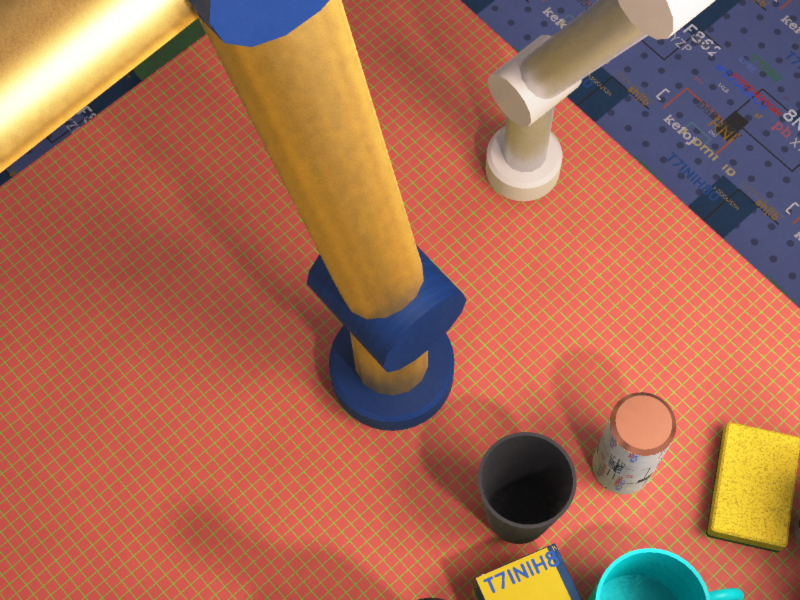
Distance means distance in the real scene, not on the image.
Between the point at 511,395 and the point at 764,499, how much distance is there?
238mm

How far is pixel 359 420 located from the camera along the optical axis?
1.21 meters

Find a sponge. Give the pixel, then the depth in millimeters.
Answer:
(753, 487), 1166 millimeters

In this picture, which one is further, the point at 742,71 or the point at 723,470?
the point at 742,71

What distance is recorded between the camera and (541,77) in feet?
3.60

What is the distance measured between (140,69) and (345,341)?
1233 mm

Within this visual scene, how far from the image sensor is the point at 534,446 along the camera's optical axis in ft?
3.65

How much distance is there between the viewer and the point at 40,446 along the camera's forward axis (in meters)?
1.22

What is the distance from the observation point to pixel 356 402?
1.19m

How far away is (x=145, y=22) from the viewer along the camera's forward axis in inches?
20.72

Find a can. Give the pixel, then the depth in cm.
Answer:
(633, 442), 107.2 cm

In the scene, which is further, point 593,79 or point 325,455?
point 593,79

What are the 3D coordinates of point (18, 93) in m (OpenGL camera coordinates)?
(-0.144, 0.078, -0.510)

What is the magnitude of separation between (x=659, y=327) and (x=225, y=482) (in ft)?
1.38

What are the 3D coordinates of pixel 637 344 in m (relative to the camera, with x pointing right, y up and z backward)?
(0.219, -0.041, -1.246)

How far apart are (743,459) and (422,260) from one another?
1.168ft

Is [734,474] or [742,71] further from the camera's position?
[742,71]

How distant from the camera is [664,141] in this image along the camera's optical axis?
229.2cm

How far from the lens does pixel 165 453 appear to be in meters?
1.22
